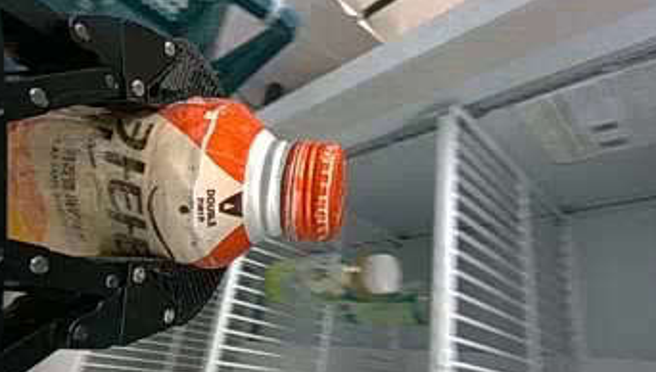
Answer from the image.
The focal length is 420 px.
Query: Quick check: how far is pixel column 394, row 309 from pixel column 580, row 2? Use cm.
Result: 39.3
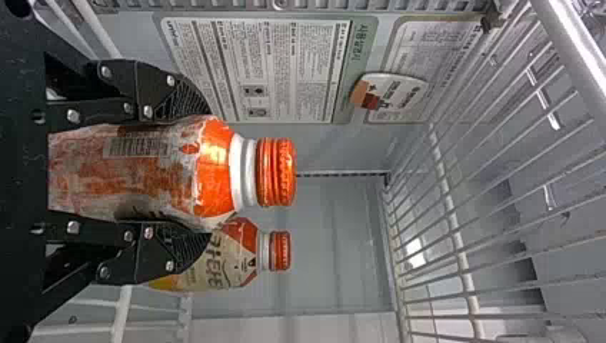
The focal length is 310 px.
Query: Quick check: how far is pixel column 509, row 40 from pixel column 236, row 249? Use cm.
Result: 26.0
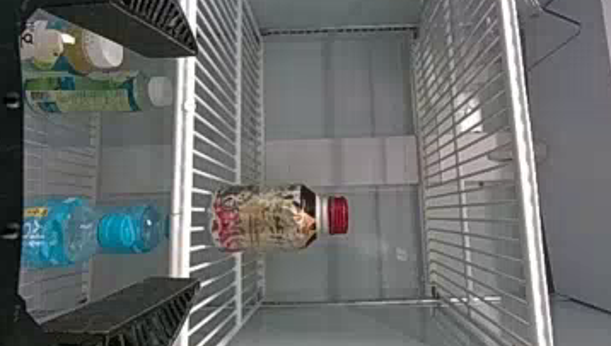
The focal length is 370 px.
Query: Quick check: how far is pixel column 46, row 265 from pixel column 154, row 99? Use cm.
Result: 23.7
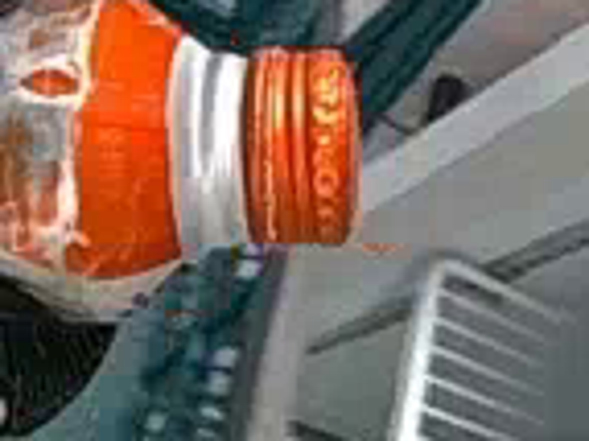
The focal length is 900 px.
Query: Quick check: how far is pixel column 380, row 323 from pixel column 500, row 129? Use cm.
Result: 25.0
